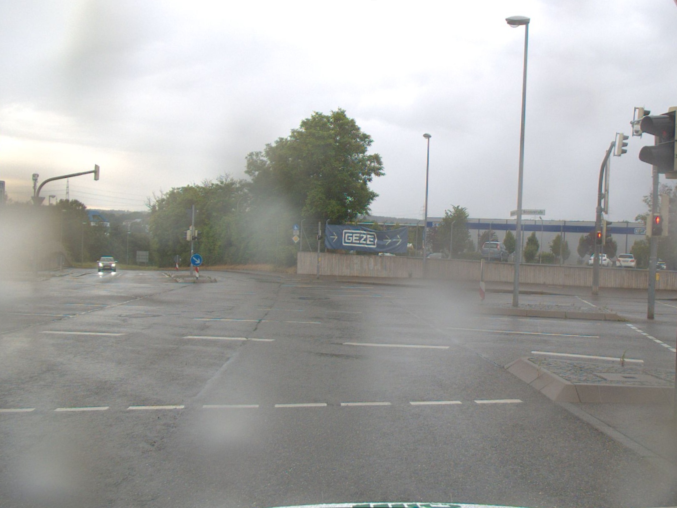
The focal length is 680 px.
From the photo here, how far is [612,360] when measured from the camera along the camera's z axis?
10267 millimetres

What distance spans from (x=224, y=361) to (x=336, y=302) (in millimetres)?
11950

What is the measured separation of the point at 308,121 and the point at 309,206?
19.9 ft

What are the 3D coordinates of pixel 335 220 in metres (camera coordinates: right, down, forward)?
(-0.24, -2.30, 49.75)

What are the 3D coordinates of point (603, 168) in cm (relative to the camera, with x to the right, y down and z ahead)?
(1198, -369, 3034)

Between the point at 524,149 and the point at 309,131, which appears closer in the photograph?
the point at 524,149

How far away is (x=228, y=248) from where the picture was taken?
8004cm

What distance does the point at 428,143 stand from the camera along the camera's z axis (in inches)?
1529

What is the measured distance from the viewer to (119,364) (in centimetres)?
968

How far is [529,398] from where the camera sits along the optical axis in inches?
285

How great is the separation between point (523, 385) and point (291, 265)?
46.1 metres

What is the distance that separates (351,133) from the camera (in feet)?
163

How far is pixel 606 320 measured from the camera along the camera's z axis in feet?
56.1

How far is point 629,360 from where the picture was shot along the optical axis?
919cm

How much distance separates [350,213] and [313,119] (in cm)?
712

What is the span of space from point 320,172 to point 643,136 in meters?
48.1

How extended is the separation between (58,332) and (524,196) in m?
12.8

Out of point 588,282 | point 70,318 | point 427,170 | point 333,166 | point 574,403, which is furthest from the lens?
point 333,166

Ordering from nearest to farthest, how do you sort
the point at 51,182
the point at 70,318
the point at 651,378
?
the point at 651,378 → the point at 70,318 → the point at 51,182

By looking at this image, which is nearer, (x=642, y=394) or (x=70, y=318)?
(x=642, y=394)

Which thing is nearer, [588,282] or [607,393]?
[607,393]

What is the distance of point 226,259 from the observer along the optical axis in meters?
77.5

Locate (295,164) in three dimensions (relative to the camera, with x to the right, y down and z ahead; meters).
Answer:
(-3.09, -6.25, 50.16)
